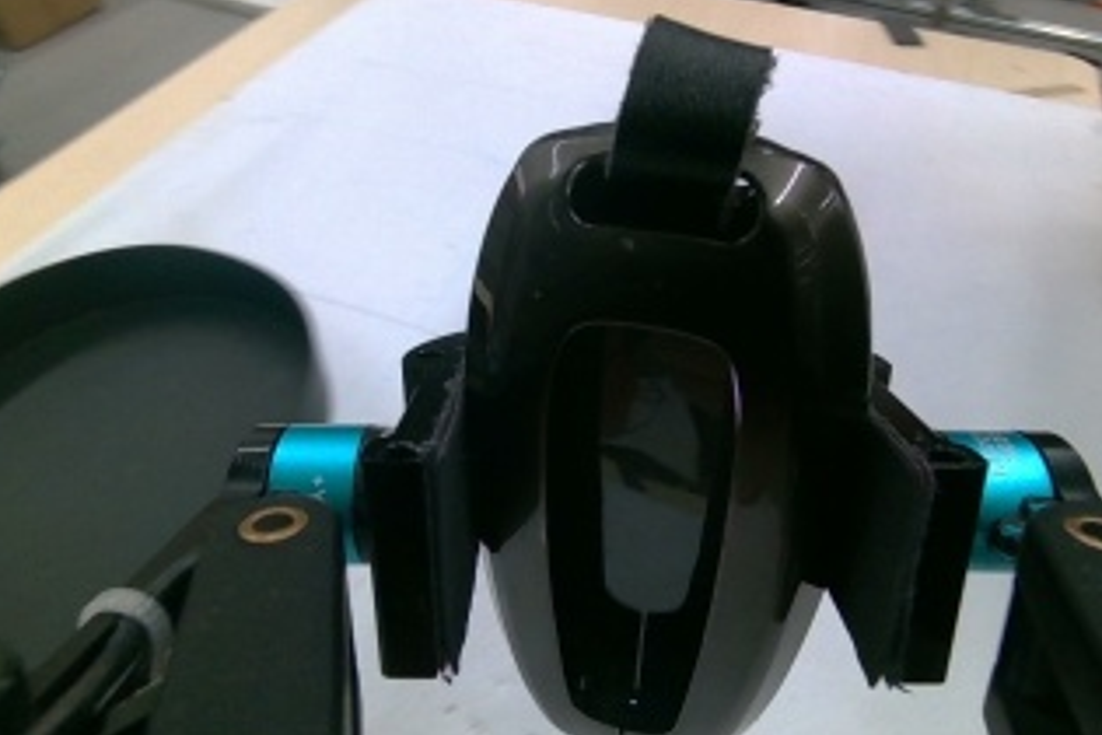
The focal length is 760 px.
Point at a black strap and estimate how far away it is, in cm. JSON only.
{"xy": [701, 75], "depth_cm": 7.1}
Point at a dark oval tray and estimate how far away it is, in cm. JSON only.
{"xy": [29, 446], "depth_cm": 28.4}
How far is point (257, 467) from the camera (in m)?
0.081
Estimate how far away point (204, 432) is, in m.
0.290
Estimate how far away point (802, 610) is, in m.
0.090
